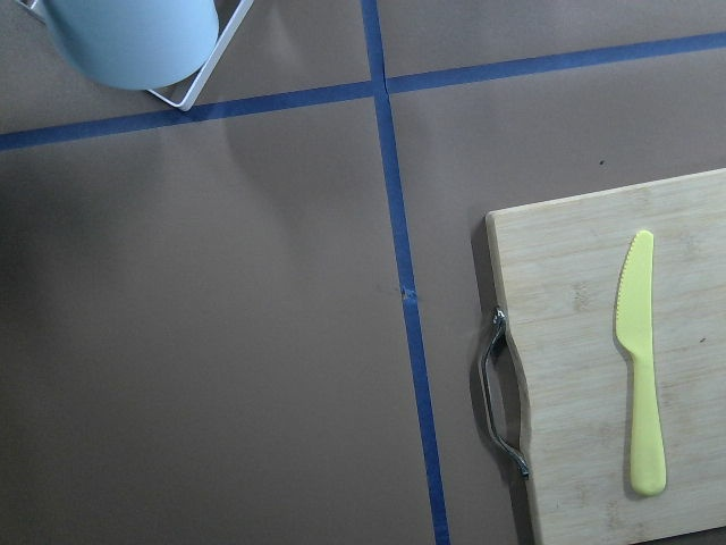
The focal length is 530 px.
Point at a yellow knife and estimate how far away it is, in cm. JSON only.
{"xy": [633, 311], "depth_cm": 33.8}
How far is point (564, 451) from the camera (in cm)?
34.6
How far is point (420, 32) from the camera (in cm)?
33.4
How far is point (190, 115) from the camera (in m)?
0.334
